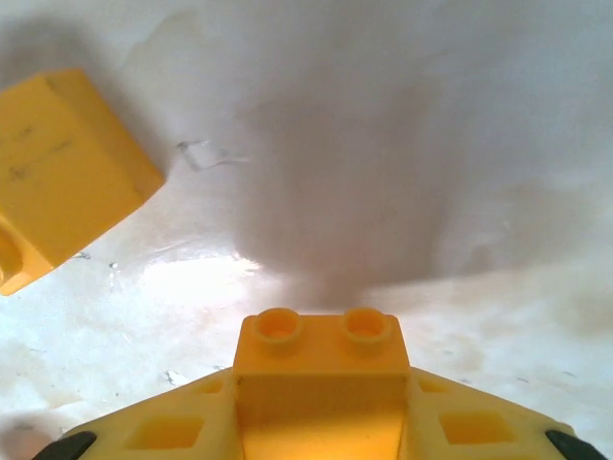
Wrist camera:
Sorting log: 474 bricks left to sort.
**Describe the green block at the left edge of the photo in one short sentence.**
The block at the left edge is orange-yellow, not green, and is partly cut off by the frame.

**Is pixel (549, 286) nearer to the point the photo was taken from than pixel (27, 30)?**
no

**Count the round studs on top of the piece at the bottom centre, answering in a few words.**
Two studs

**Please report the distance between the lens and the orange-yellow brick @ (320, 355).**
about 80 mm

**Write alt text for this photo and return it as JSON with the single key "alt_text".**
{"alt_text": "Wrist-camera view of a pale, scuffed surface with an orange-yellow block at the left edge and a studded piece at the bottom centre."}

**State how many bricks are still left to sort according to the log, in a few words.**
474 bricks

